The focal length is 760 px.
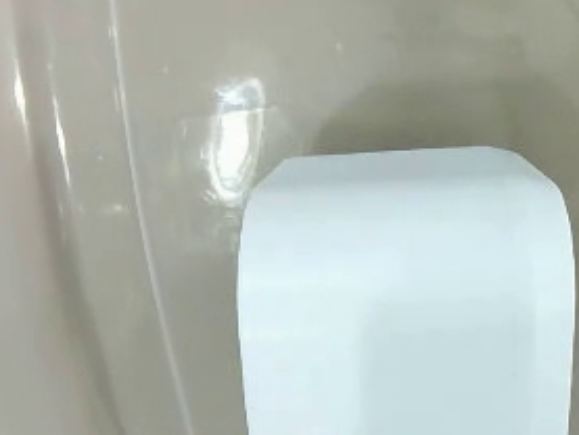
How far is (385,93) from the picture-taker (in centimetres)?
16.4

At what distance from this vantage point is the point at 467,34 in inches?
6.18

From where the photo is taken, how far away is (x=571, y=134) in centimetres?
15.9

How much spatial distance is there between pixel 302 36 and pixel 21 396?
0.127 m

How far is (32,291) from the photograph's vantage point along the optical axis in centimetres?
19.5

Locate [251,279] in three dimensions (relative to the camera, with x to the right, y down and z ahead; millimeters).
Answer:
(-5, 8, 97)

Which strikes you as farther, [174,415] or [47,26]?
[174,415]

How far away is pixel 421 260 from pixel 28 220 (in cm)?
12.7

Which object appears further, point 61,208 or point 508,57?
point 61,208

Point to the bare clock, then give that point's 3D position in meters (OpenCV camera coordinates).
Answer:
(408, 433), at (0.015, 0.028, 0.097)

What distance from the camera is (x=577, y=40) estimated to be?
15.3 centimetres

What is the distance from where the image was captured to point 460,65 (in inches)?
6.26

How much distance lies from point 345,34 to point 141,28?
47mm

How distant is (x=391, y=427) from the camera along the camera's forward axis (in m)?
0.097

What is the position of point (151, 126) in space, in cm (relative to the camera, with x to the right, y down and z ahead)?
(-3.2, -2.1, 17.5)

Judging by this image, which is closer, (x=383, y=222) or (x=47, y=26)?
(x=383, y=222)

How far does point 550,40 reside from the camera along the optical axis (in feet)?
0.505
